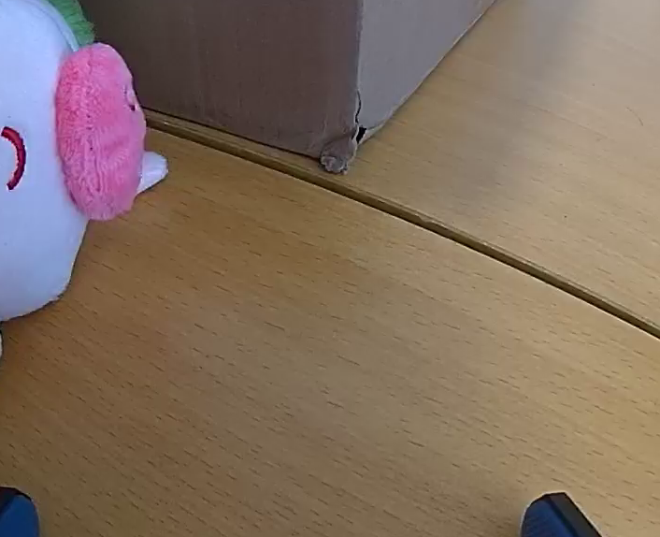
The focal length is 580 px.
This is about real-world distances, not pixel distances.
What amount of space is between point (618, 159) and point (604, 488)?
0.140 m

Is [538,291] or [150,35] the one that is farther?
[150,35]

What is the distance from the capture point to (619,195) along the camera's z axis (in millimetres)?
191

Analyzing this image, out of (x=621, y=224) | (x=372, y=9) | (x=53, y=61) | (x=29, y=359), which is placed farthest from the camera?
(x=621, y=224)

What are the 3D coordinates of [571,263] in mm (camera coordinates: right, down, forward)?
(74, -3, 166)

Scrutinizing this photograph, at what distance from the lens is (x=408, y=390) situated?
0.434 ft

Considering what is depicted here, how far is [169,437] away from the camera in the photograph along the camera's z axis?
0.392ft

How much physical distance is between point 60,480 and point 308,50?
5.40 inches

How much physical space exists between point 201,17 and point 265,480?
143 mm

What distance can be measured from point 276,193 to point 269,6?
0.191ft

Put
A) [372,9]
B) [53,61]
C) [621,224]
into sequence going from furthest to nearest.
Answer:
[621,224] > [372,9] > [53,61]

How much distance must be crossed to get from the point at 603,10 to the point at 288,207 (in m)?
0.305

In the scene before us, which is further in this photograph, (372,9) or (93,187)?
(372,9)

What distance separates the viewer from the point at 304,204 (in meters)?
0.173

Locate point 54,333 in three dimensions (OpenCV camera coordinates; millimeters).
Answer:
(-70, 16, 135)

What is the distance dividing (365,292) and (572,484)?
0.236 feet

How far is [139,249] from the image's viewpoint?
0.513 ft

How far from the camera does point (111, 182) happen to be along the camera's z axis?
113 mm

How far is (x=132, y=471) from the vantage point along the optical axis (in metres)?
0.113

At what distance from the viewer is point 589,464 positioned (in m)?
0.122

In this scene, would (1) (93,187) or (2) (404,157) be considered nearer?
(1) (93,187)

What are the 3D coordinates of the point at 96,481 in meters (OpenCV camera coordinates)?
(-0.050, 0.045, 0.111)

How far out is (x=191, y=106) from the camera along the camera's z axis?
0.650 ft
